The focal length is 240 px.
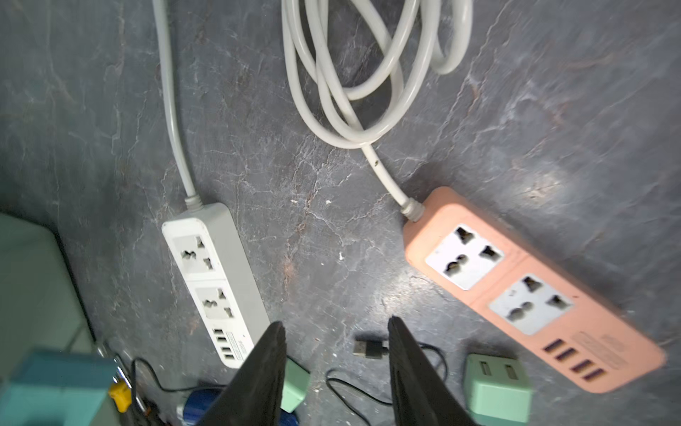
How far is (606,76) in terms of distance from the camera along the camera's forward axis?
0.427 ft

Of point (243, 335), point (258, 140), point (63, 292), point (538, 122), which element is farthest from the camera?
point (63, 292)

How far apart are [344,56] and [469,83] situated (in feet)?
0.263

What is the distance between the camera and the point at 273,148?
0.192 meters

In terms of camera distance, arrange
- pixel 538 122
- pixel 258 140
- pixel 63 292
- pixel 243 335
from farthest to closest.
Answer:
pixel 63 292, pixel 243 335, pixel 258 140, pixel 538 122

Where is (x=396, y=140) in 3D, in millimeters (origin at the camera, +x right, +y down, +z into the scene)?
(43, -43, 166)

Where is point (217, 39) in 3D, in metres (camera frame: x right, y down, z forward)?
(-0.085, -0.113, 0.174)

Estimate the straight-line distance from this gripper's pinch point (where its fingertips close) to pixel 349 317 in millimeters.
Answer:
145

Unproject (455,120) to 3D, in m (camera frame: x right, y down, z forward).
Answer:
(0.078, -0.052, 0.154)

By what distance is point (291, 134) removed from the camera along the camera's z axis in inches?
7.25

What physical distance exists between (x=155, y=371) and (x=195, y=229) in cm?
30.8

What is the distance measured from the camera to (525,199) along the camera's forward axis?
0.519ft

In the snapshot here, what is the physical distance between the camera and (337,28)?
0.152 meters

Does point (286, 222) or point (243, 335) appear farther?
point (243, 335)

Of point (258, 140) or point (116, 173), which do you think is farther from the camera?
point (116, 173)

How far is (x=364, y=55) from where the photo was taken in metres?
0.153

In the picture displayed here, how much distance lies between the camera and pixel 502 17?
0.133 meters

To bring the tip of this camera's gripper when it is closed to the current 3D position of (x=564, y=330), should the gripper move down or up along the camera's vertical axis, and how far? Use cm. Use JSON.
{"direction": "down", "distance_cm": 2.2}

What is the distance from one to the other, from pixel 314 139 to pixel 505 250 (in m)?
0.143

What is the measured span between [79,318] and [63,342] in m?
0.028

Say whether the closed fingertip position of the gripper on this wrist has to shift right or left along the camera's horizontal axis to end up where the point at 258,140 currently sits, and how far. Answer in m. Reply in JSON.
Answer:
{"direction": "left", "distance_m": 0.062}

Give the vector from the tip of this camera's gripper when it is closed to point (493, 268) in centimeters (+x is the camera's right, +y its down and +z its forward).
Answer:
(9.8, -1.4, 5.3)

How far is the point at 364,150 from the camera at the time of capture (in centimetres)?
16.5

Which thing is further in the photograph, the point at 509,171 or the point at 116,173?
the point at 116,173

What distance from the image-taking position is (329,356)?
255mm

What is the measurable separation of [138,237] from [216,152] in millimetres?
155

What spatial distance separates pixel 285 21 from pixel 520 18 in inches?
5.25
